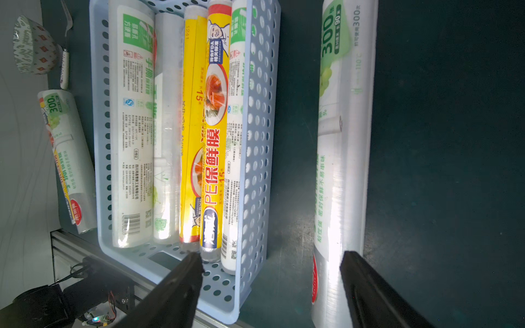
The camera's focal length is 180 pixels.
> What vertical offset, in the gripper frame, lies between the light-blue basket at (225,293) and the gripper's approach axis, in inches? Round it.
Down: 5 inches
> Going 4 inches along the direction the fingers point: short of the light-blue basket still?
No
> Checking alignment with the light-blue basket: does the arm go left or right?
Left
